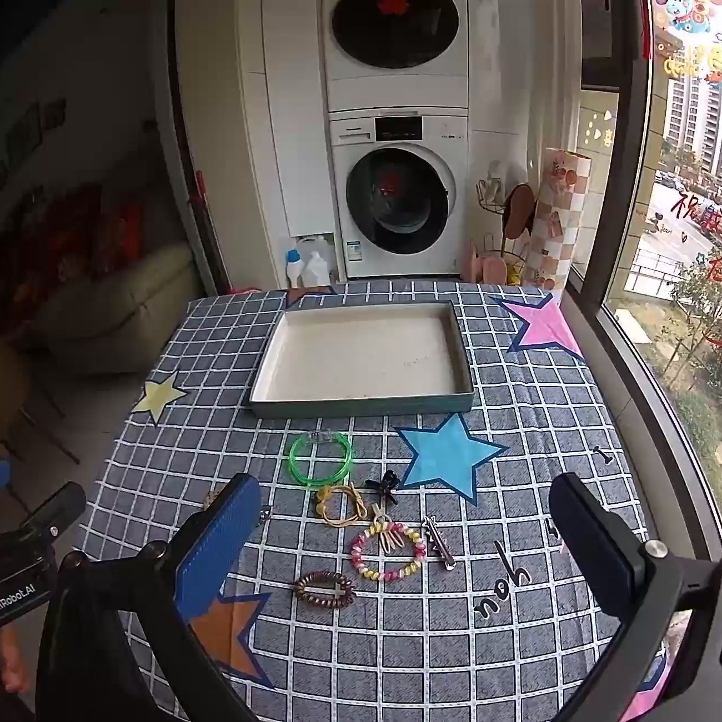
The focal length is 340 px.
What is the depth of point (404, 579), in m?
0.296
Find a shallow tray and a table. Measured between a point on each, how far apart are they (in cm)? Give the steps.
Shallow tray: at (357, 403), depth ≈ 41.9 cm
Table: at (524, 639), depth ≈ 24.2 cm
Difference in the image plane ≈ 27.9 cm
Depth difference = 41.9 − 24.2 = 17.7 cm
Distance = √(difference in the image plane² + depth difference²) = √(27.9² + 17.7²) = 33.0 cm
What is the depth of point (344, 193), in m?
1.381
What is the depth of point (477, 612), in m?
0.268
